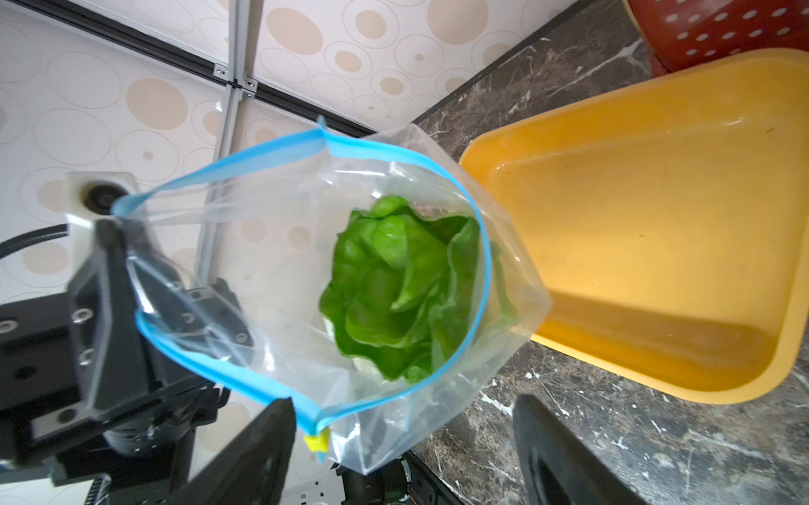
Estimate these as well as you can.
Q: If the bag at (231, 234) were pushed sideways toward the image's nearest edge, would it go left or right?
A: Left
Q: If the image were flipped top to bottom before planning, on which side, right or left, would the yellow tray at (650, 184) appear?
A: Right
